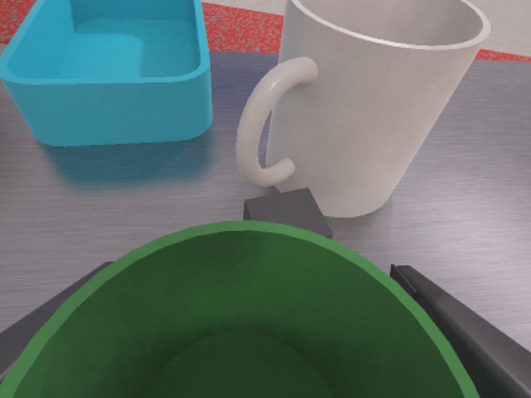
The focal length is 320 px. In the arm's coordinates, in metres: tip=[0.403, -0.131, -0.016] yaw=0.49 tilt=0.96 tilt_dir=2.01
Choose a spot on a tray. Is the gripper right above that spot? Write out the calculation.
Tray: at (112, 43)
Going straight down, the gripper lands at: (252, 309)
Offset right in the image ≈ -0.133 m
Offset up in the image ≈ 0.239 m
Image right, in the arm's axes = (cos(yaw), sin(yaw)) = (cos(0.49), sin(0.49)) = (0.882, 0.471)
Image up, in the arm's axes = (-sin(yaw), cos(yaw)) = (-0.471, 0.882)
Move = offset right · image right + offset up · image up = -0.133 · (0.882, 0.471) + 0.239 · (-0.471, 0.882) = (-0.230, 0.148) m
New position = tip + move = (0.403, -0.131) + (-0.230, 0.148) = (0.173, 0.017) m
Distance to move = √((-0.230)² + 0.148²) = 0.274 m
Lined up (within 0.02 m)? 0.274 ≥ 0.02, so no
